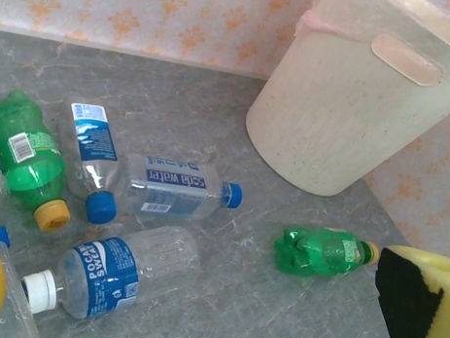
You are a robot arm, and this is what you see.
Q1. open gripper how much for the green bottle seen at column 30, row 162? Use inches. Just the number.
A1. 2.2

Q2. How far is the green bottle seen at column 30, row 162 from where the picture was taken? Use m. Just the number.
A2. 0.366

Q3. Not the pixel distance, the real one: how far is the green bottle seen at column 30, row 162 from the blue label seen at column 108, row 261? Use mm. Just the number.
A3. 122

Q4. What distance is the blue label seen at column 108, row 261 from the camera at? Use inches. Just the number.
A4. 12.8

